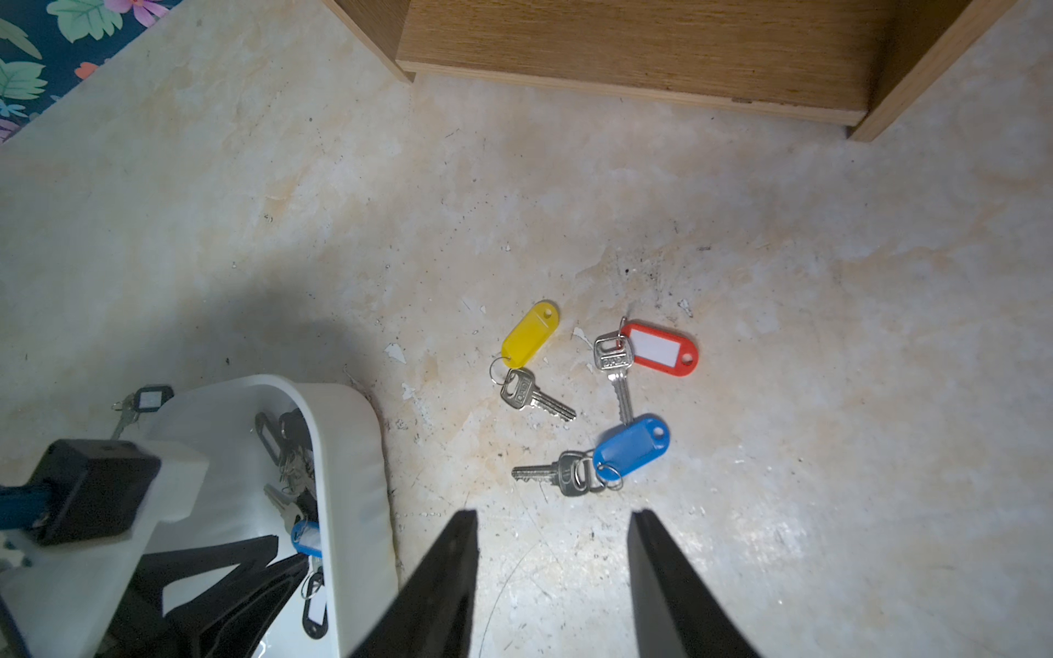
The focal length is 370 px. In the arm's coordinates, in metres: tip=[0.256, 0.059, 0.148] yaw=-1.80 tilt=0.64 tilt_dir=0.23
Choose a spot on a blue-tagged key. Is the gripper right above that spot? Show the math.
Blue-tagged key: at (638, 444)
Spot straight below the gripper: (609, 436)
Offset right in the picture ≈ 0.016 m
Offset up in the picture ≈ -0.003 m
Picture right, in the arm's axes = (cos(yaw), sin(yaw)) = (cos(-1.80), sin(-1.80)) = (-0.227, -0.974)
Picture up, in the arm's axes = (-sin(yaw), cos(yaw)) = (0.974, -0.227)
Move = offset right * picture right + offset up * picture up = 0.016 * (-0.227, -0.974) + (-0.003) * (0.974, -0.227) = (-0.007, -0.015) m
Goal = tip + move = (0.256, 0.059) + (-0.007, -0.015) = (0.249, 0.044) m
Length of the move = sqrt((-0.007)^2 + (-0.015)^2) = 0.017 m
Lined up (within 0.02 m)? 0.017 < 0.02, so yes
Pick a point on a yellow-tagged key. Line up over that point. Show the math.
Yellow-tagged key: at (535, 327)
Spot straight below the gripper: (609, 436)
Offset right in the picture ≈ -0.048 m
Offset up in the picture ≈ 0.063 m
Picture right, in the arm's axes = (cos(yaw), sin(yaw)) = (cos(-1.80), sin(-1.80)) = (-0.227, -0.974)
Picture up, in the arm's axes = (-sin(yaw), cos(yaw)) = (0.974, -0.227)
Move = offset right * picture right + offset up * picture up = -0.048 * (-0.227, -0.974) + 0.063 * (0.974, -0.227) = (0.072, 0.032) m
Goal = tip + move = (0.256, 0.059) + (0.072, 0.032) = (0.328, 0.091) m
Length of the move = sqrt(0.072^2 + 0.032^2) = 0.079 m
Lined up to begin with (within 0.02 m)? 0.079 >= 0.02, so no
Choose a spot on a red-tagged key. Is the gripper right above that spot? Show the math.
Red-tagged key: at (667, 350)
Spot straight below the gripper: (609, 436)
Offset right in the picture ≈ 0.034 m
Offset up in the picture ≈ 0.048 m
Picture right, in the arm's axes = (cos(yaw), sin(yaw)) = (cos(-1.80), sin(-1.80)) = (-0.227, -0.974)
Picture up, in the arm's axes = (-sin(yaw), cos(yaw)) = (0.974, -0.227)
Move = offset right * picture right + offset up * picture up = 0.034 * (-0.227, -0.974) + 0.048 * (0.974, -0.227) = (0.039, -0.044) m
Goal = tip + move = (0.256, 0.059) + (0.039, -0.044) = (0.295, 0.015) m
Length of the move = sqrt(0.039^2 + (-0.044)^2) = 0.059 m
Lined up (within 0.02 m)? 0.059 >= 0.02, so no
